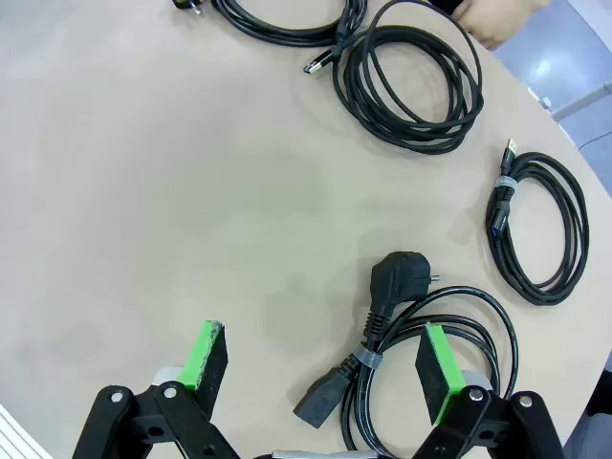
The z-distance from the camera to pixel (x=434, y=181) is 0.283 m.
Seen from the camera, pixel (x=98, y=241) lies at a depth of 0.231 m.
The 3D distance between pixel (x=421, y=46) and pixel (x=557, y=229) comes to 0.239 m.
Comparing pixel (x=557, y=229) and pixel (x=375, y=414), the more distant object is pixel (x=557, y=229).
The distance of pixel (x=470, y=71) from pixel (x=375, y=414) is about 0.345 m.
The camera's distance to pixel (x=470, y=71) comes out to 0.311 m.
Judging by eye, pixel (x=421, y=46) is 0.296 m from the camera.
